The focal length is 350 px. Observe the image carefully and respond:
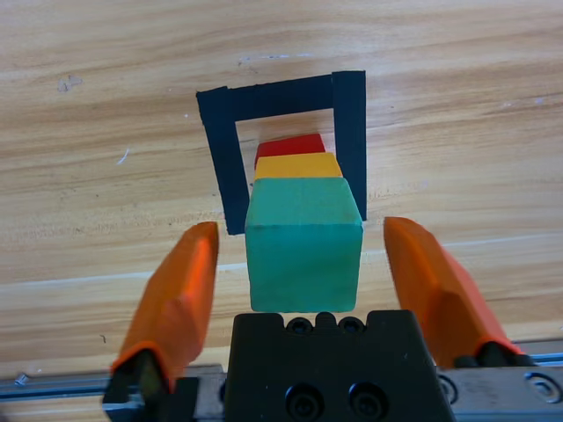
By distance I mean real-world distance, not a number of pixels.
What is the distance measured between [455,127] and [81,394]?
39.6cm

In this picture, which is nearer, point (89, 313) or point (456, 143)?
point (456, 143)

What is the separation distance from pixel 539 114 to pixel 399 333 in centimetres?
21.4

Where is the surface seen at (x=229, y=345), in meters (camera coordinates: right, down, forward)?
(-0.047, 0.120, 0.315)

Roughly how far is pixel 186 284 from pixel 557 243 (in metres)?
0.283

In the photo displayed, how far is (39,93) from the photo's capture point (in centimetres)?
21.3

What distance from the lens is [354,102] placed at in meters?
0.212

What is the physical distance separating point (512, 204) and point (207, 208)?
21.7 cm

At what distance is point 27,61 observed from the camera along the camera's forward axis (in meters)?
0.204

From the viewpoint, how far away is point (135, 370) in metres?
0.077

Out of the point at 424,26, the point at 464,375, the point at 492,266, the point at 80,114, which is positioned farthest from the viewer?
the point at 492,266

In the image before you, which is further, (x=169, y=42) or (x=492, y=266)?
(x=492, y=266)

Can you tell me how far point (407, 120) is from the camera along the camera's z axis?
0.709 feet

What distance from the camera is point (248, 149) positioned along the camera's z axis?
0.745 feet

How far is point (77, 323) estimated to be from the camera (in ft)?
1.004

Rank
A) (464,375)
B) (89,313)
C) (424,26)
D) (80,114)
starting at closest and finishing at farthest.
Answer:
(464,375)
(424,26)
(80,114)
(89,313)

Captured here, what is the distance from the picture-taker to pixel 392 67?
0.202m

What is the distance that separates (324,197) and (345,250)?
0.074ft

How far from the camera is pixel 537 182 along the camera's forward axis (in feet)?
0.768

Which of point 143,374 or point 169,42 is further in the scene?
point 169,42

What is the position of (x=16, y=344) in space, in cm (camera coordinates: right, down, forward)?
(-24.7, 12.2, 32.0)

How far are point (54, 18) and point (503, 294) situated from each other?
0.368 meters

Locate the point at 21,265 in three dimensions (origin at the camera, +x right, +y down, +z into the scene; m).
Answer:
(-0.210, 0.042, 0.277)
